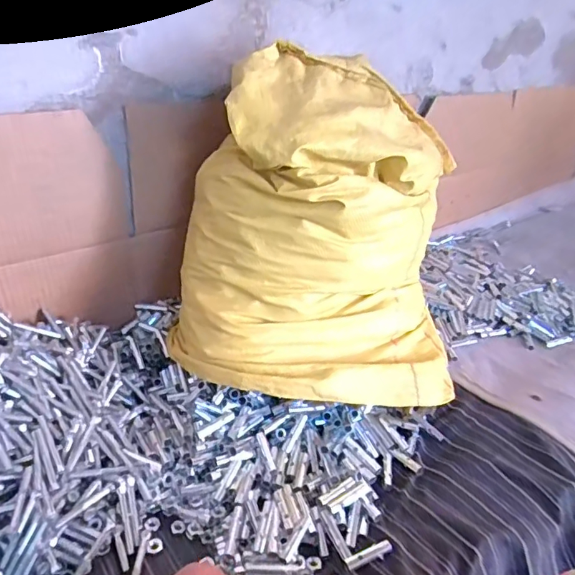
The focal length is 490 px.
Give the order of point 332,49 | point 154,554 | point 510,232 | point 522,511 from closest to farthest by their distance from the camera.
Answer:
point 154,554, point 522,511, point 332,49, point 510,232

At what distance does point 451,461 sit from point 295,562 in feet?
0.682

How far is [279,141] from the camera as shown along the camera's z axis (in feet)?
1.505

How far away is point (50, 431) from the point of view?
1.502 feet

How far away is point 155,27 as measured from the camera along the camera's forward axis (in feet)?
1.749

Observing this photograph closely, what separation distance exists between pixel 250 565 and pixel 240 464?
9.6cm

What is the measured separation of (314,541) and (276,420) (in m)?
0.134

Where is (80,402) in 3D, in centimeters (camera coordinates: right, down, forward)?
(-21.1, 11.7, 50.3)

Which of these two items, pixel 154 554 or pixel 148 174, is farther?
pixel 148 174

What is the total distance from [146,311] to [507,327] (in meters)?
0.546

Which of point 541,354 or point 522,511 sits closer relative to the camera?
point 522,511

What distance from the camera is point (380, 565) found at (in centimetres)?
42.2

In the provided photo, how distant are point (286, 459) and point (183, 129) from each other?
401 mm

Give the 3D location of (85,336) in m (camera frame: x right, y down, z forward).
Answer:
(-0.240, 0.058, 0.587)

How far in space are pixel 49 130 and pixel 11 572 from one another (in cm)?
39.6

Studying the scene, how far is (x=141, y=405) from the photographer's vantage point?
0.543 meters

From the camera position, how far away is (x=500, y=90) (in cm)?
93.0

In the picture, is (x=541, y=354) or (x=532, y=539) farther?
(x=541, y=354)

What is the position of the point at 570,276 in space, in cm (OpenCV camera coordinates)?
(55.1, -2.1, 96.2)

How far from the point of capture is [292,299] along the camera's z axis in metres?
0.531

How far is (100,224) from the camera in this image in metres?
0.581

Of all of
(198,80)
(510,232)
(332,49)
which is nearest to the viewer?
(198,80)

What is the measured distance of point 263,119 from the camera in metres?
0.467
